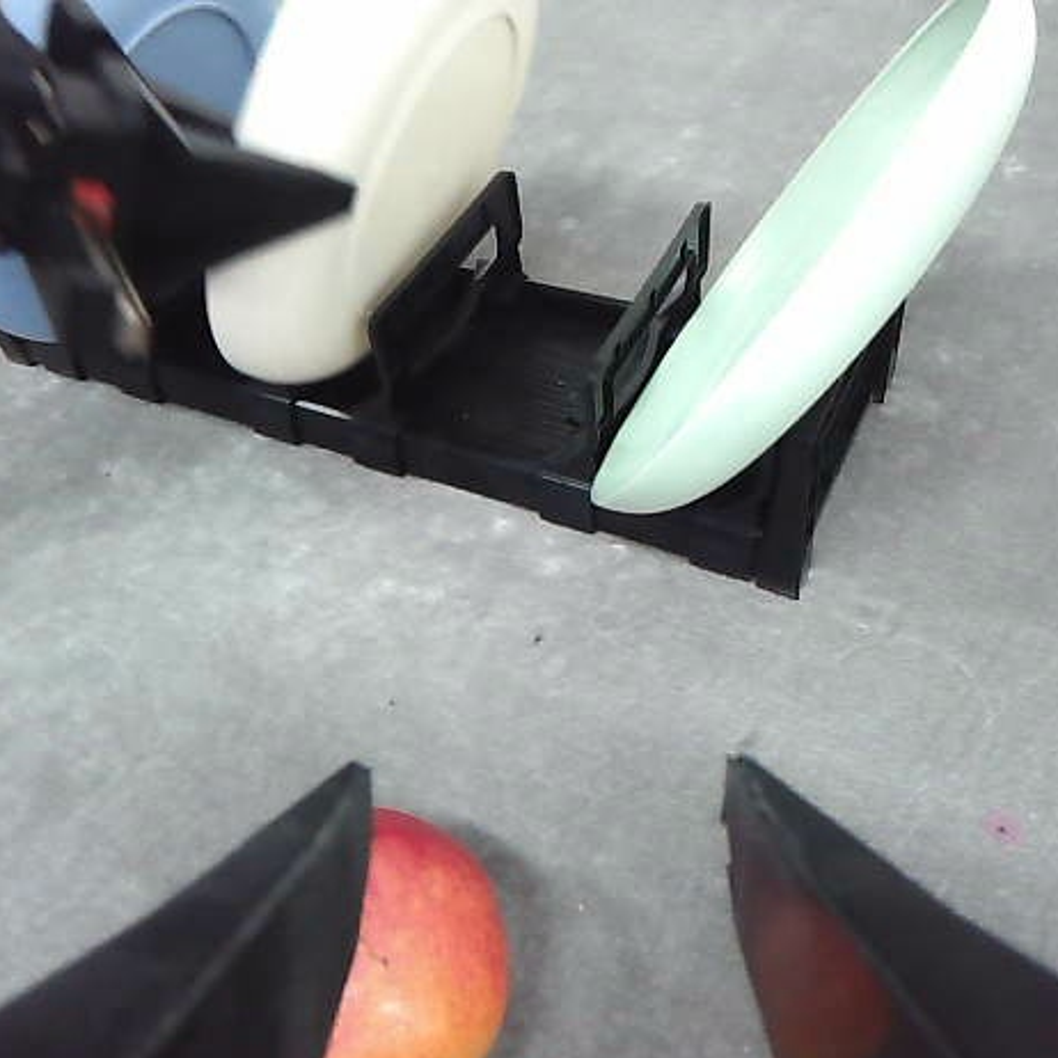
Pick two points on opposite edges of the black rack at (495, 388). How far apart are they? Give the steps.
Real size: about 12.5 cm
Opposite edges: (408, 472), (498, 174)
Size in pixels = sqrt((498 - 408)^2 + (472 - 174)^2) = 311 px
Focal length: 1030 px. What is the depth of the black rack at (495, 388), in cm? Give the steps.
Distance from the camera = focal length * real size / size in pixels = 1030 * 12.5 / 311 = 41.4 cm
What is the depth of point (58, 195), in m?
0.29
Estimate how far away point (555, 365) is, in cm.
44.6
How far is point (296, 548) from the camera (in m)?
0.41
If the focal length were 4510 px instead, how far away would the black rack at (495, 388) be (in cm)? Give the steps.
Distance from the camera = focal length * real size / size in pixels = 4510 * 12.5 / 311 = 181.3 cm
